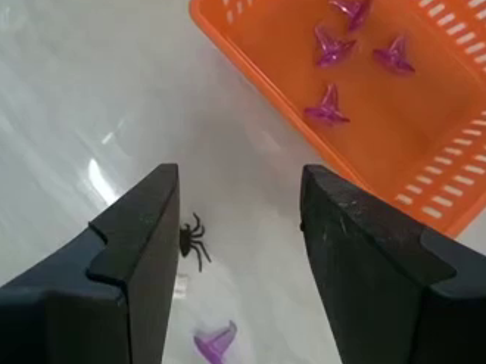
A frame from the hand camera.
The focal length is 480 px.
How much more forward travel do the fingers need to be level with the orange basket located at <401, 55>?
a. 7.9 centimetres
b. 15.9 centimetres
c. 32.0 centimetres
b
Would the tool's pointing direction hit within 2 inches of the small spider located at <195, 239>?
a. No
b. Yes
a
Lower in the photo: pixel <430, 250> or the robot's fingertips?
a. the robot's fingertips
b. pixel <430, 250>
b
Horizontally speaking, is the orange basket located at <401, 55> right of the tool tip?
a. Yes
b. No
a
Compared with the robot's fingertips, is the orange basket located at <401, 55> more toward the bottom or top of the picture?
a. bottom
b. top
b
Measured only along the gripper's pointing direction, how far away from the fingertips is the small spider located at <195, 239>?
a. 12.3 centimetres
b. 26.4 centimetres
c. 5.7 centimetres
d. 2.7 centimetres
a
